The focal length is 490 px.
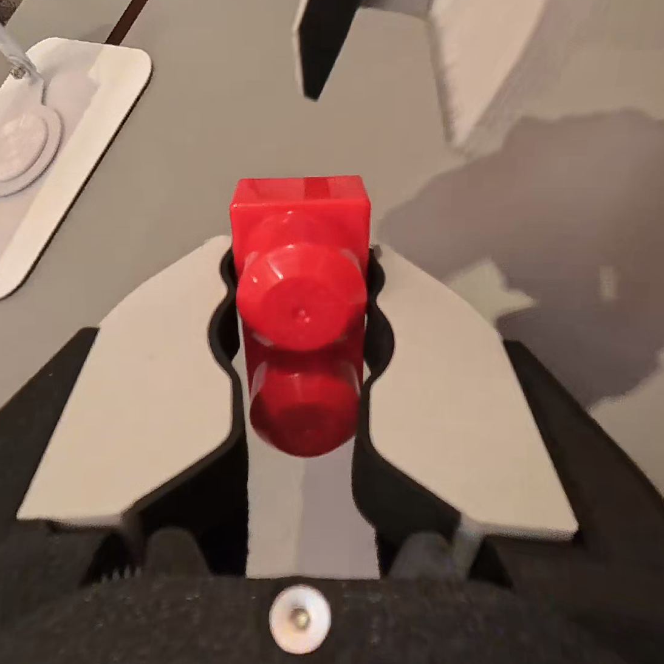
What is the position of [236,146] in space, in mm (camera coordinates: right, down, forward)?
(-65, -125, 310)

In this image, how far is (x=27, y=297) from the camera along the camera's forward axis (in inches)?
12.86

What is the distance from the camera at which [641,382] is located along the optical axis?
21.0cm

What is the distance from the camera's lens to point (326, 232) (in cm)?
10.1

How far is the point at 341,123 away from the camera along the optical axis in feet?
0.950

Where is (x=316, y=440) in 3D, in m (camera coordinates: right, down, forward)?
(-0.004, 0.023, 0.112)

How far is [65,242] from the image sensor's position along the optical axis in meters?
0.331

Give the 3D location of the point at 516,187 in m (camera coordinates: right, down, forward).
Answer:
(0.092, -0.075, 0.247)

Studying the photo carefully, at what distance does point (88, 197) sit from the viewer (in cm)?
33.7

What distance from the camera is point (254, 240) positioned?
0.103m

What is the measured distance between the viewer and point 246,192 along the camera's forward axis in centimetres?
10.9

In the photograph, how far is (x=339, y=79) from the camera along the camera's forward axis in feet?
0.982
